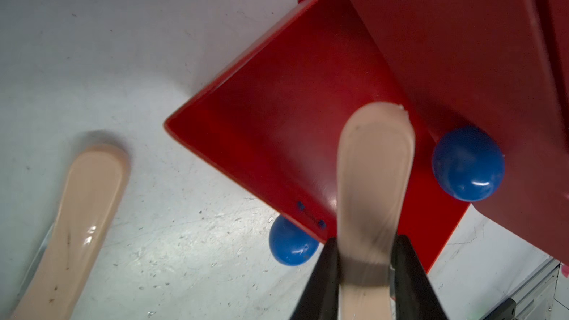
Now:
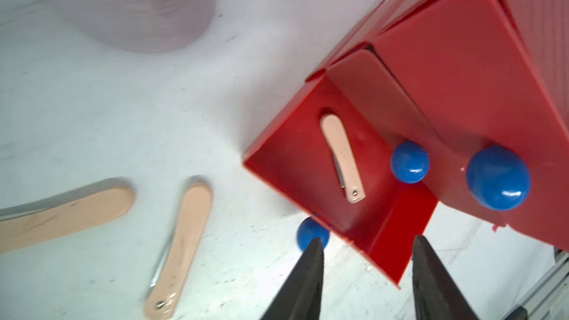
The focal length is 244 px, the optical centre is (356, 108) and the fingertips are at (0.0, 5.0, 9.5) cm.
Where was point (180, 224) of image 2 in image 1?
[65, 209]
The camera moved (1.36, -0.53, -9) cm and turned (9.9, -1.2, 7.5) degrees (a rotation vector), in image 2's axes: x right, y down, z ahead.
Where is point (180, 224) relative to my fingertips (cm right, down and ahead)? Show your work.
Match in image 1: (65, 209)
Lens distortion: small
With the camera's turn undone = (65, 209) rotated by (-9.9, 1.2, -7.5) degrees = (67, 301)
Parallax in x = 67 - 180 = -113 px
Pixels from centre = 67 - 356 = -289 px
Depth = (focal length * move right - pixels from centre * move ahead) / parallax = (244 * 1.36 - (-289) * (-9)) / (-113) = (331.84 - 2601) / (-113) = -2269.16 / (-113) = 20.1 cm
Right of the camera: about -14.6 cm
Down from the camera: about 9.0 cm
From the fingertips = (right, down, depth) - fingertips = (-14.6, 9.0, 20.1) - (0.0, 5.0, 9.5) = (-14.6, 4.0, 10.6) cm
Between the fingers? no
